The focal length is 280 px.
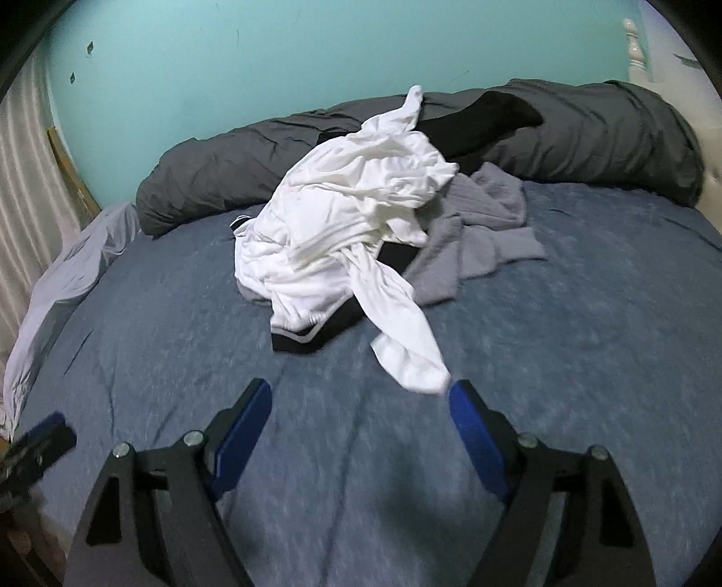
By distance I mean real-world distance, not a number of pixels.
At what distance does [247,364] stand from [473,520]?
0.970 feet

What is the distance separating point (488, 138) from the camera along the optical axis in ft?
1.40

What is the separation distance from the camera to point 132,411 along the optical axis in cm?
29.3

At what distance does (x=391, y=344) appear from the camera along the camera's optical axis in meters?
0.29

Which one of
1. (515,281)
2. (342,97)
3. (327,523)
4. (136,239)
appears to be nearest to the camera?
(327,523)

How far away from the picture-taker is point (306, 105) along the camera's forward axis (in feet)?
2.23

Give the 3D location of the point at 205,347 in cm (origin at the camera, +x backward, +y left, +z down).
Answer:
(-34.9, 22.0, 5.4)

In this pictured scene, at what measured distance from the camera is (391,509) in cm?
18.3

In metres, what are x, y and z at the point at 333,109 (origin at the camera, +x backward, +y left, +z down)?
(-0.576, 0.069, -0.513)

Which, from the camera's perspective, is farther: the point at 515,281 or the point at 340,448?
the point at 515,281

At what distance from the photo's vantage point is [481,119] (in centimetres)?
41.4

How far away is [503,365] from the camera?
0.816 feet

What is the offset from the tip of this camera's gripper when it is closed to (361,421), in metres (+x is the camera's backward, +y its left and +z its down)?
(-0.116, -0.001, 0.068)

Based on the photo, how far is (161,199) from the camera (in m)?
0.62

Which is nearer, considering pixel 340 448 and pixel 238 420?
pixel 238 420

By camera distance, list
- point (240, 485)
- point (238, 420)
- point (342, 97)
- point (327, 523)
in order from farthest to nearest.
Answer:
point (342, 97)
point (240, 485)
point (327, 523)
point (238, 420)

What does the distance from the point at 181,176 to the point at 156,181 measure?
11.1cm

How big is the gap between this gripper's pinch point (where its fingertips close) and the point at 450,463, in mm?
140

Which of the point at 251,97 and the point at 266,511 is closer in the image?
the point at 266,511

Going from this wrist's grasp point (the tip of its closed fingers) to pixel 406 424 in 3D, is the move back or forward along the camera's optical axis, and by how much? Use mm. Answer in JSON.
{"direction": "forward", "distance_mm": 105}

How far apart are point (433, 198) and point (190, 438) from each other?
42.5 centimetres

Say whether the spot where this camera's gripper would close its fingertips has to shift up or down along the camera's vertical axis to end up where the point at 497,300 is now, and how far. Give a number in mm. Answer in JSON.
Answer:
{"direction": "up", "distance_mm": 48}

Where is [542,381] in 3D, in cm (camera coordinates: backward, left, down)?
(-22.5, -18.0, 7.0)

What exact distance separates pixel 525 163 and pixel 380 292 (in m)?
0.44

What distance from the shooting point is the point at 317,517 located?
188mm

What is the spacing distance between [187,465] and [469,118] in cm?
61.5

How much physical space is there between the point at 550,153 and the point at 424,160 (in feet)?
0.95
